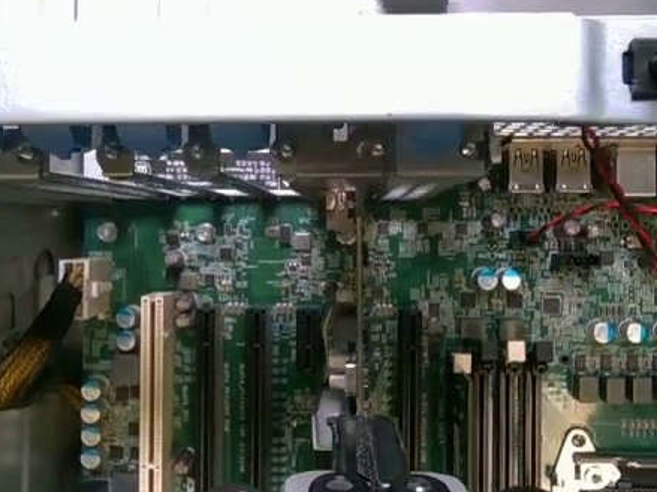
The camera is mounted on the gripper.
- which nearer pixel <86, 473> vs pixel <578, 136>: pixel <578, 136>
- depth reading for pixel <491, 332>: 24.2 centimeters
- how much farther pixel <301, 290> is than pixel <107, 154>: 11.1 centimeters
